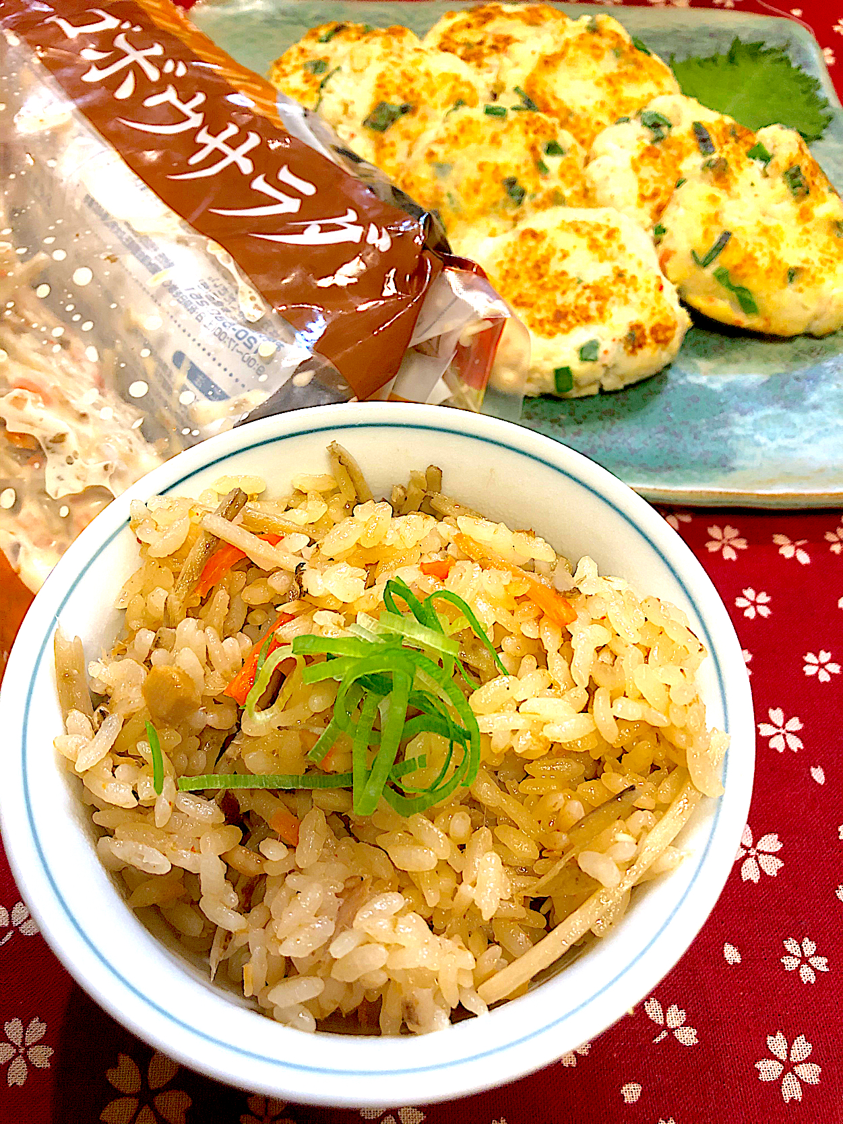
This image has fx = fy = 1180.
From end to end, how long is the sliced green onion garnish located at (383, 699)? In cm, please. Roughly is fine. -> 4 cm
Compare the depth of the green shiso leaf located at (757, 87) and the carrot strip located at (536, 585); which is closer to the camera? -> the carrot strip
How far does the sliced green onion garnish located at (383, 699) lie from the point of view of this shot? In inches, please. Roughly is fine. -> 6 in
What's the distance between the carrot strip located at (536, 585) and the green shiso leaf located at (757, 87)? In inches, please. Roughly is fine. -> 9 in
